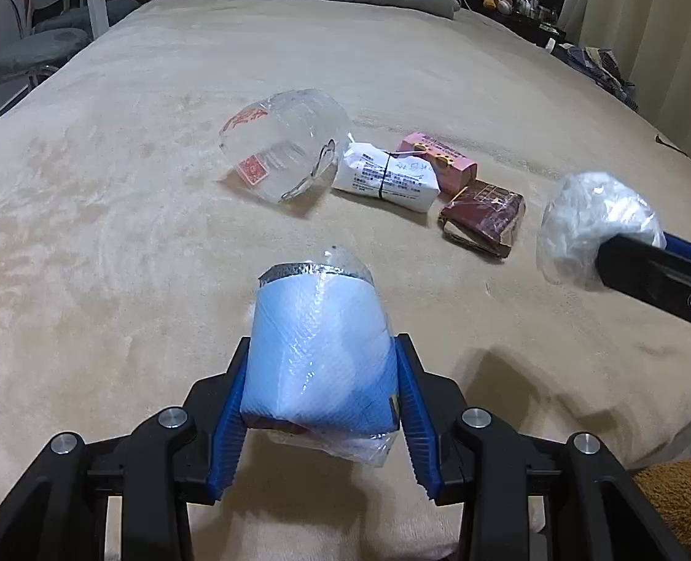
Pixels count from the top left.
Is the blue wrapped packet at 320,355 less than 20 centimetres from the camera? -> Yep
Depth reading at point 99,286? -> 18.8 centimetres
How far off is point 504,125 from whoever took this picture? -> 41.4 centimetres
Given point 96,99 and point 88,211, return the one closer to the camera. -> Point 88,211
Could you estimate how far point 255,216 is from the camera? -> 24.9 centimetres
